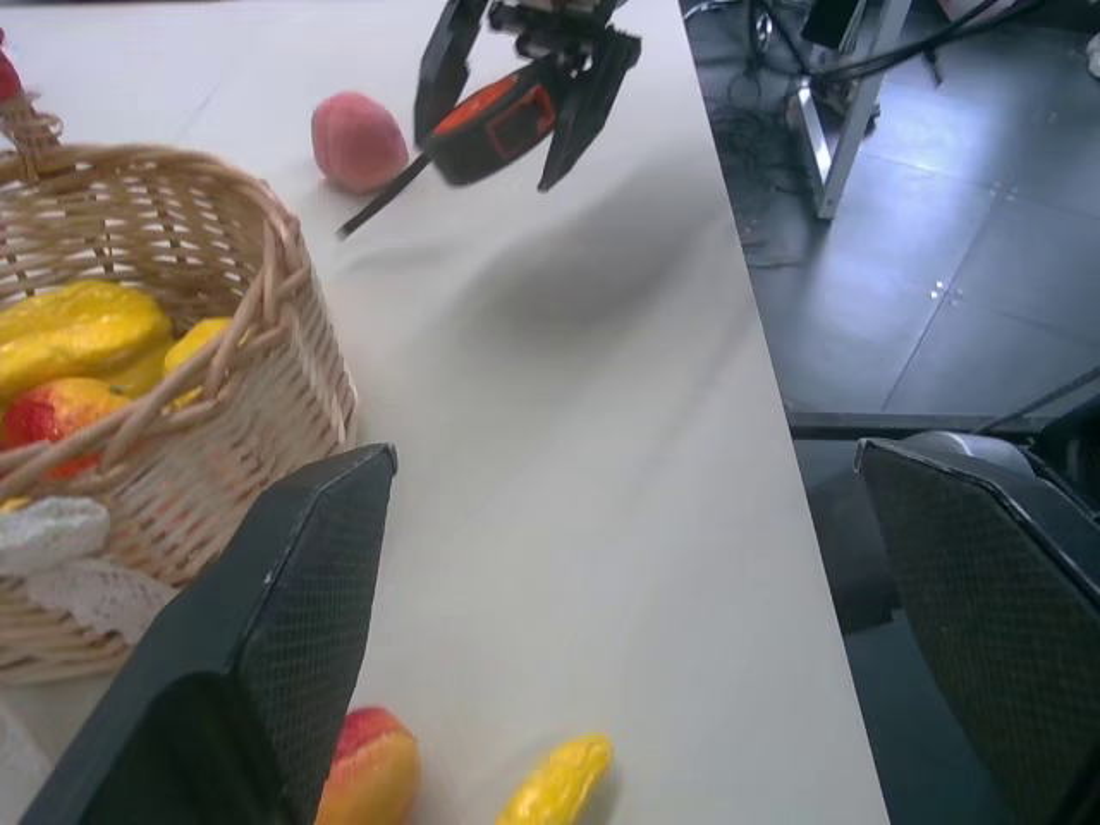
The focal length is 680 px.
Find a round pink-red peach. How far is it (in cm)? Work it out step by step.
Location: (358, 141)
Edges: (316, 163), (398, 122)
Span in the image = sqrt((398 - 316)**2 + (163 - 122)**2) = 92 px
Physical span ~ 5.7 cm
Depth = focal length * physical span / span in the image = 680 * 5.7 / 92 = 42.1 cm
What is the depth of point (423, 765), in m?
0.214
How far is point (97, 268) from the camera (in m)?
0.309
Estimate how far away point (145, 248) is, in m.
0.311
